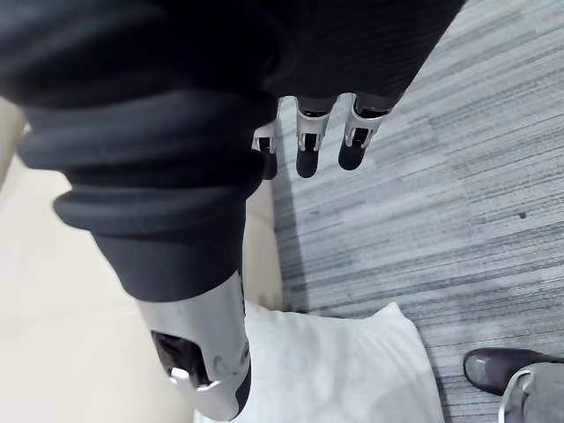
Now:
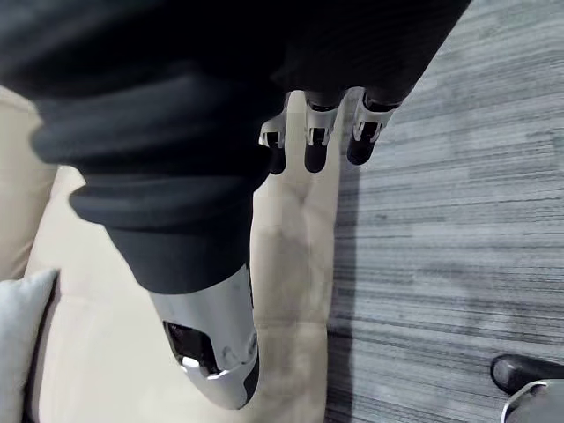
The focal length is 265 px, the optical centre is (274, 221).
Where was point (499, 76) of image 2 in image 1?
hidden
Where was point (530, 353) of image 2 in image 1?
[462, 294]
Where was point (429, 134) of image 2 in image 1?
[338, 139]
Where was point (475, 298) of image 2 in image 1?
[405, 260]
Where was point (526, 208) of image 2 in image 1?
[423, 176]
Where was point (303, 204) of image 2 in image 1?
hidden
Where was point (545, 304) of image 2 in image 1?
[461, 248]
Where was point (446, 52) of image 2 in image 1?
hidden
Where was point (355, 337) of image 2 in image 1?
hidden
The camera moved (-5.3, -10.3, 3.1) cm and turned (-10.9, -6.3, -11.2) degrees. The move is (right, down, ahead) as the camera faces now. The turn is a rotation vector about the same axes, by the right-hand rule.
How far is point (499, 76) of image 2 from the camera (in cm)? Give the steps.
Same point in image 1: hidden, so can't triangulate
Estimated depth ≈ 54.6 cm
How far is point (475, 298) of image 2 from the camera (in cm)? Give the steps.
Same point in image 1: (405, 260)
Lens distortion: small
Without the rotation = (405, 260) rotated by (10.9, 6.3, 11.2) degrees = (435, 239)
Parallax in y = 239 - 298 = -59 px
Pixels from centre = 239 - 221 = 18 px
Depth = (focal length × move down - pixels from centre × move ahead) / parallax = (265 × (-10.3) - 18 × 3.1) / (-59) = (-2729.5 - 55.8) / (-59) = -2785.3 / (-59) = 47.2 cm
